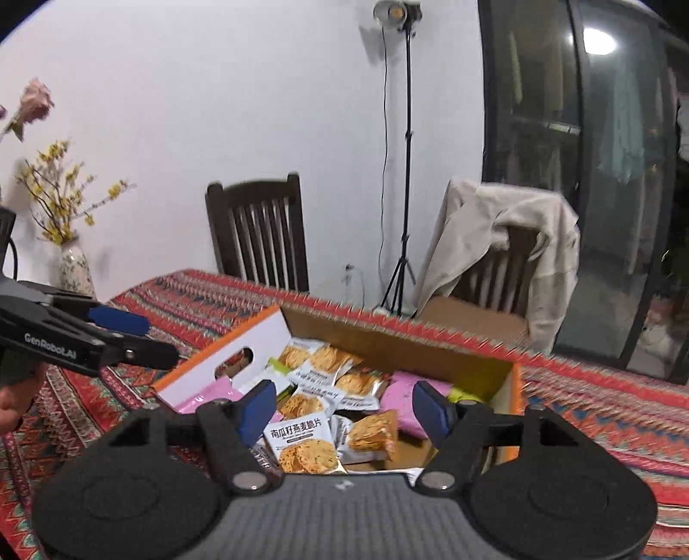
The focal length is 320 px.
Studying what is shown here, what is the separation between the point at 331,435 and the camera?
0.917ft

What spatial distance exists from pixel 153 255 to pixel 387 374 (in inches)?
26.50

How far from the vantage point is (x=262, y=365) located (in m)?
0.40

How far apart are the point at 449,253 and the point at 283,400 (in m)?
0.88

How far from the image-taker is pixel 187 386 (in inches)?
11.94

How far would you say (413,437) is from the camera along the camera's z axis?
0.31 m

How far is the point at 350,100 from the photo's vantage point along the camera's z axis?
1.23 metres

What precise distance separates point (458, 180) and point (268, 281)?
74.9cm

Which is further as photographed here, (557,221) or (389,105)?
(389,105)

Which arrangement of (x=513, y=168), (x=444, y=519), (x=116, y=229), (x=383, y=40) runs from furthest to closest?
(x=513, y=168) > (x=383, y=40) > (x=116, y=229) > (x=444, y=519)

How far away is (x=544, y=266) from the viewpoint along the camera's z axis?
902mm

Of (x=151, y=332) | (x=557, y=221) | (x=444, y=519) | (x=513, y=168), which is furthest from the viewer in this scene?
(x=513, y=168)

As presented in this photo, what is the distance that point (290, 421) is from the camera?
291mm

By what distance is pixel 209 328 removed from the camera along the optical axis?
0.52 metres

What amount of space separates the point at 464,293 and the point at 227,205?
2.821ft

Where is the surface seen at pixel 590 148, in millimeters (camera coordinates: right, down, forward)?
(1302, -868, 1160)

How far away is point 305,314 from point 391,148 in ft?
4.53

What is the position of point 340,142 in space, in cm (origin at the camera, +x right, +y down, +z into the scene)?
(-2.3, -73.5, 125.6)

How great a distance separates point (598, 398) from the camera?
0.33 meters

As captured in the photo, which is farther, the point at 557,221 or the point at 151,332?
the point at 557,221

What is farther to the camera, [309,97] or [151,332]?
[309,97]

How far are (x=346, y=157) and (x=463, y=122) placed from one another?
0.68 meters

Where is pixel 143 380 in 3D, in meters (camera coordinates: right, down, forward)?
(-0.287, 0.097, 0.380)
